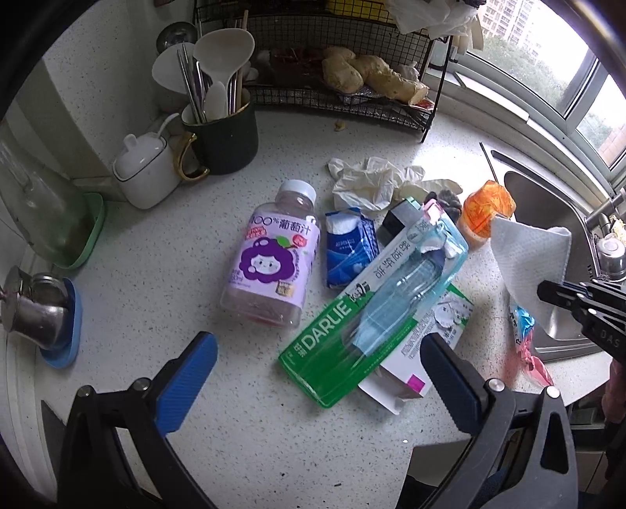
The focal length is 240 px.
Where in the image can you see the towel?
(527, 258)

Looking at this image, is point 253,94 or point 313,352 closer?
point 313,352

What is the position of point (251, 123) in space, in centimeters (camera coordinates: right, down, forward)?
(-7.7, -16.7, 24.2)

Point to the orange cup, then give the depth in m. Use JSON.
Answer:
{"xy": [485, 204], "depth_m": 0.229}

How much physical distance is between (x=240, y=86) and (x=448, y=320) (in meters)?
0.346

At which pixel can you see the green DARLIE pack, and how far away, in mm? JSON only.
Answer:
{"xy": [344, 336], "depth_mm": 191}

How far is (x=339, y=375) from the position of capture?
18.3 cm

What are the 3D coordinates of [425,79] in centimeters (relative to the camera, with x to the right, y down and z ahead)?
(21.9, -36.7, 33.2)

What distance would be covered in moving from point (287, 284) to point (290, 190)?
0.309 feet

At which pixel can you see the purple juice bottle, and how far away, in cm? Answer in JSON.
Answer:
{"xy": [270, 266], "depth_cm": 18.5}

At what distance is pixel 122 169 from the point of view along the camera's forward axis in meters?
0.192

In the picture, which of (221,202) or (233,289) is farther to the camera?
(221,202)

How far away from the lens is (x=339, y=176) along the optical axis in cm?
28.0

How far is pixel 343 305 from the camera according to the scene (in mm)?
204

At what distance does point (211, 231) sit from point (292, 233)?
11.3 centimetres

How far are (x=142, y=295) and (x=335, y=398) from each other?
9.00 inches

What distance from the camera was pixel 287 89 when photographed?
0.951ft

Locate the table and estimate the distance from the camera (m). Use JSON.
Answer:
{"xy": [164, 297], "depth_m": 0.218}

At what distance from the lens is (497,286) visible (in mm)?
243

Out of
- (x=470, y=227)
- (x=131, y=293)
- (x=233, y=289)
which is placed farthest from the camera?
(x=470, y=227)

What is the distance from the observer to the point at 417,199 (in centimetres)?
25.2

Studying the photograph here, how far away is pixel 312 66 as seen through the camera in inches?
10.73
